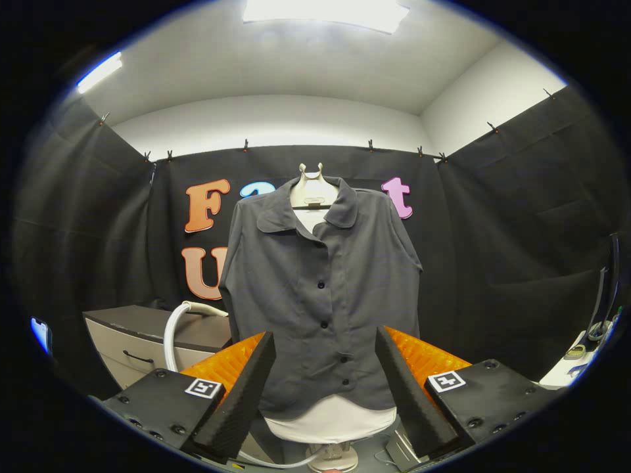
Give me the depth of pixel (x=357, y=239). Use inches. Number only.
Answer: 19.3
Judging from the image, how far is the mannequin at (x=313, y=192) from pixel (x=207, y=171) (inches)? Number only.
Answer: 38.7
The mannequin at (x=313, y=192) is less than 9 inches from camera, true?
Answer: no
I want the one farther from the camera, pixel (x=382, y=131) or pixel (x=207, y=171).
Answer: pixel (x=382, y=131)
